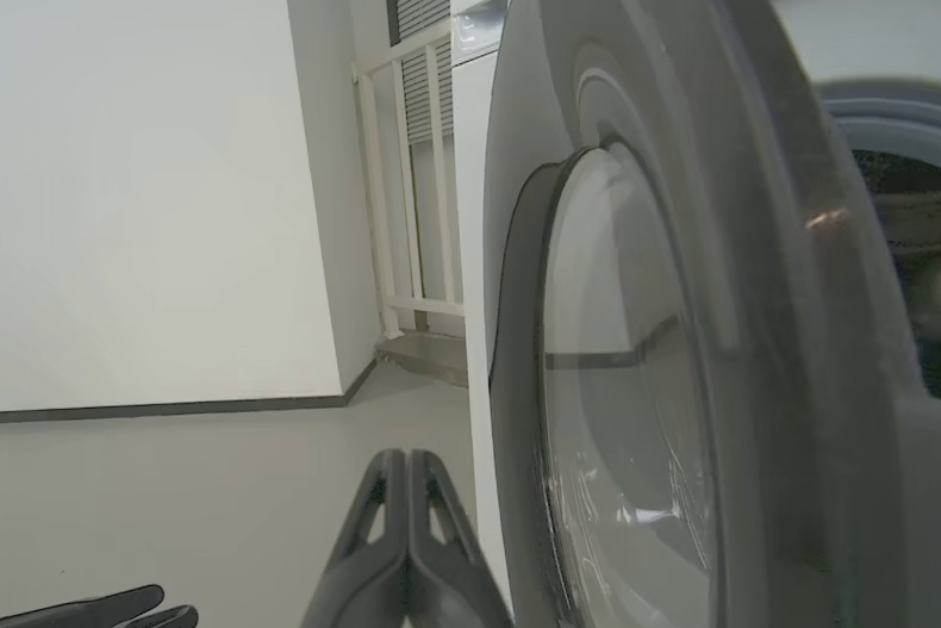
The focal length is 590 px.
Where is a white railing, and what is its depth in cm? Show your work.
Pixel: (407, 218)
Edge pixels: (401, 41), (414, 320)
Size in the image = √((414 − 401)² + (320 − 41)²) = 279 px
Real size ≈ 80.4 cm
Depth = focal length × real size / size in the image = 590 × 80.4 / 279 = 170.0 cm
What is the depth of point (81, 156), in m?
1.510
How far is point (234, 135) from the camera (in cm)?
147.3
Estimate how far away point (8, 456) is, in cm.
150.8
